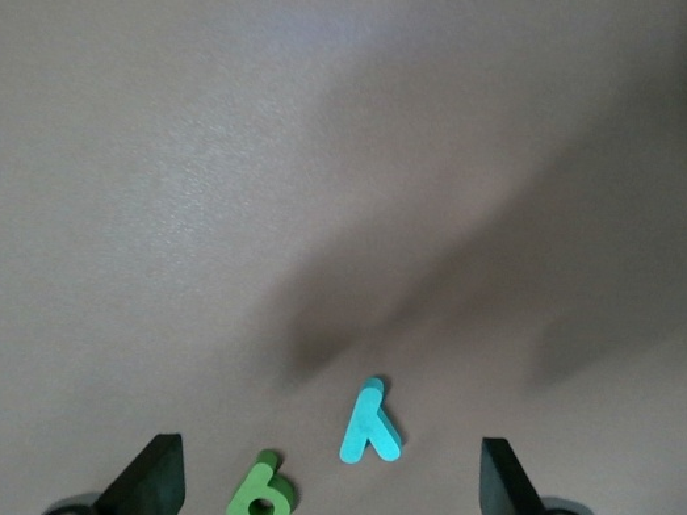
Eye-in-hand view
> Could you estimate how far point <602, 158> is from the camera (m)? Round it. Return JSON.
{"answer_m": 0.16}
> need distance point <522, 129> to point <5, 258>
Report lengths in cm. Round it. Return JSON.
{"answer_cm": 20}
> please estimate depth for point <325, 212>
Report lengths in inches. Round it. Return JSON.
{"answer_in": 7}
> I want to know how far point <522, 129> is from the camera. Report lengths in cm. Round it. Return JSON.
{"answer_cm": 16}
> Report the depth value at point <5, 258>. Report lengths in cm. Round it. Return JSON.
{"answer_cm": 20}
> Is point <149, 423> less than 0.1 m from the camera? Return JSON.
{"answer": false}
